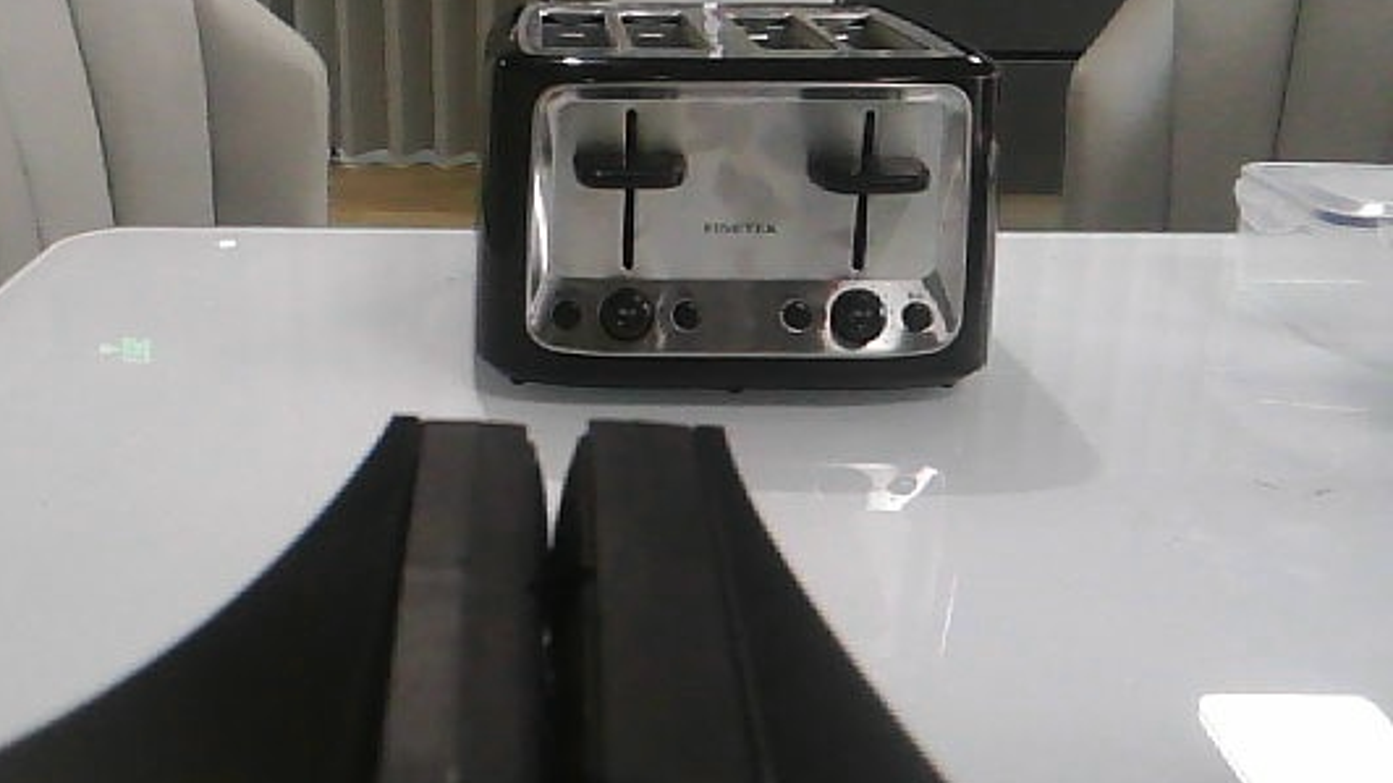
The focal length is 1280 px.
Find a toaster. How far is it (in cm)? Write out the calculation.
Position in the image: (739, 195)
Edges: (481, 191), (992, 201)
Span in pixels = sqrt((992 - 481)**2 + (201 - 191)**2) = 511 px
True span ~ 25.0 cm
Depth = focal length * true span / span in pixels = 1280 * 25.0 / 511 = 62.6 cm
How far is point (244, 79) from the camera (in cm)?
160.4
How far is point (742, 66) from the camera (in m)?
0.618
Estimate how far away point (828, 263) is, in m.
0.640
